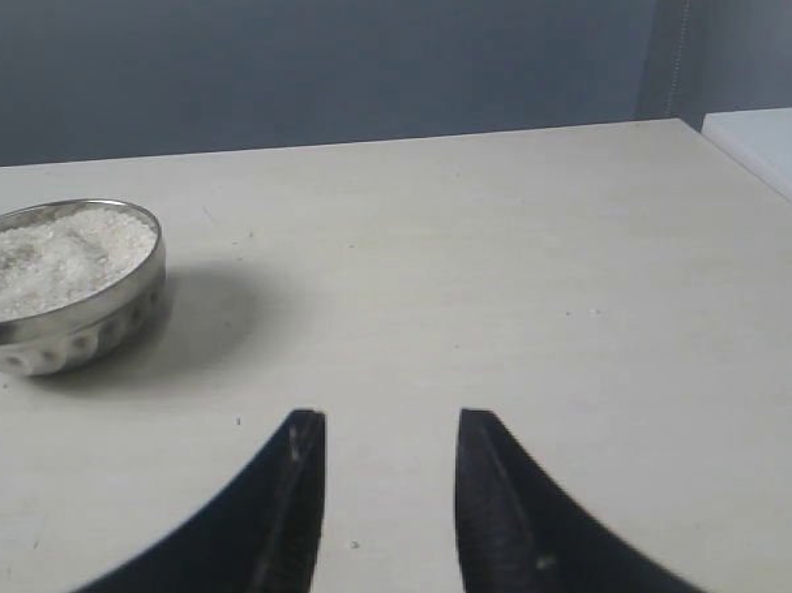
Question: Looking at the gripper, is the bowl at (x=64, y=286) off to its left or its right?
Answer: I'm going with left.

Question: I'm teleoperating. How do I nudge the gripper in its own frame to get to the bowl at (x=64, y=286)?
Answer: You'd move 0.189 m to the left, 0.061 m down and 0.252 m forward.

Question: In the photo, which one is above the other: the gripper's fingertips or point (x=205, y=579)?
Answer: The gripper's fingertips appear above point (x=205, y=579) in the photo.

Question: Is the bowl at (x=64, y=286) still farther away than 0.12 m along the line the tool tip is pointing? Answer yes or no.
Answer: yes

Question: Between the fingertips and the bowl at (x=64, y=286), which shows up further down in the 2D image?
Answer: The fingertips are further down in the 2D image.

